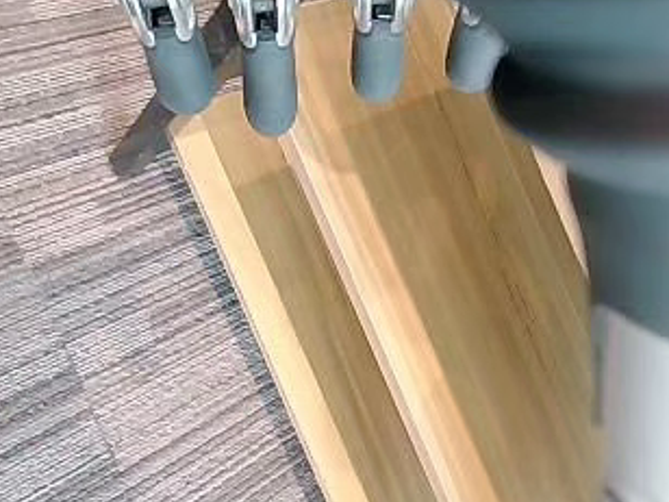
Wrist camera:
How long would a straight line from the spot at pixel x=83, y=277 to the spot at pixel x=190, y=403 be, in centimetres?
Approximately 14.6cm

Given the spot at pixel x=446, y=474 and the spot at pixel x=77, y=231, return the one closer to the camera.
The spot at pixel x=446, y=474

So which is further, the spot at pixel x=285, y=446 or the spot at pixel x=1, y=24?
The spot at pixel x=285, y=446

does the camera sit more than 23cm from the spot at pixel x=38, y=368
(yes/no)
Yes

distance from the spot at pixel x=446, y=474 to the spot at pixel x=38, y=368, in centimetres?
Approximately 33.9cm

distance from the spot at pixel x=77, y=231 to the spot at pixel x=1, y=24, in centimetres?
Approximately 18.8cm

